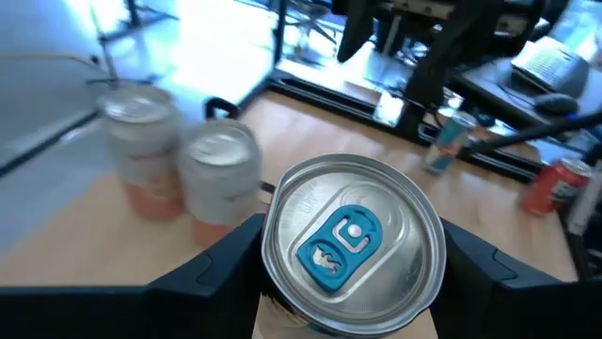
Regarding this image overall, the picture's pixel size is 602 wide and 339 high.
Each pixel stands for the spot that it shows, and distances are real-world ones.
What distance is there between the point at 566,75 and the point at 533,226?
649mm

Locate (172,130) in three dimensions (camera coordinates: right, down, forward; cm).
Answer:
(-10.8, -3.5, 25.0)

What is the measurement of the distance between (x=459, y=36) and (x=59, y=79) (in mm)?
2553

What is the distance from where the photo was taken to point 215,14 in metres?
3.18

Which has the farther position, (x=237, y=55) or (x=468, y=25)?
(x=237, y=55)

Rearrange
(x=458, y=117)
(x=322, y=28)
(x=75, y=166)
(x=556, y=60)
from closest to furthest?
1. (x=458, y=117)
2. (x=556, y=60)
3. (x=75, y=166)
4. (x=322, y=28)

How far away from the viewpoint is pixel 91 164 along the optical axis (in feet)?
5.12

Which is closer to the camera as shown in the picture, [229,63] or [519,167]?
[519,167]

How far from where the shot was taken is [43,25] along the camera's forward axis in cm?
243.7

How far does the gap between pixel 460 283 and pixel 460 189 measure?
64.4 cm

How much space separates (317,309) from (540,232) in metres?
0.70

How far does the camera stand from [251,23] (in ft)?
10.42

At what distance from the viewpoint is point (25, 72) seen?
6.599 feet

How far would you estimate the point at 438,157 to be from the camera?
63.0 cm

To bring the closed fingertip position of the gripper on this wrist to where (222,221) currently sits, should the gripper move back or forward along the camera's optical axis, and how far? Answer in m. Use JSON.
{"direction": "forward", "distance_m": 0.142}

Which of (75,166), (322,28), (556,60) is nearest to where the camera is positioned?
(556,60)

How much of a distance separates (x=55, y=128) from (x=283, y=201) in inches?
84.73

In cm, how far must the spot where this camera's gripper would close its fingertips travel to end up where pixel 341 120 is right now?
65.8

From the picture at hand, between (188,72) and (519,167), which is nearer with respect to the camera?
(519,167)

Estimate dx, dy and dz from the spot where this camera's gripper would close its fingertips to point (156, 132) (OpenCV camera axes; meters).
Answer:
(-0.126, -0.051, 0.130)

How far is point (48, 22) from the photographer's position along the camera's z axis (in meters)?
2.50

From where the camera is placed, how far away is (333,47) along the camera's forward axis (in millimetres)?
2946

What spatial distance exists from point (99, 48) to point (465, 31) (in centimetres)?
285.2

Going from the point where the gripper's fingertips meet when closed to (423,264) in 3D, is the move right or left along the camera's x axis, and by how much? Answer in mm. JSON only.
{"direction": "right", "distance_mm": 23}

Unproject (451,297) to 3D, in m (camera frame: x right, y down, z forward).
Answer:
(0.036, 0.030, 0.073)

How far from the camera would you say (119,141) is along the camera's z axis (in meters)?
0.23

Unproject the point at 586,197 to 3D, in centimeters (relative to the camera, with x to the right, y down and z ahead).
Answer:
(56.7, 4.9, 60.4)
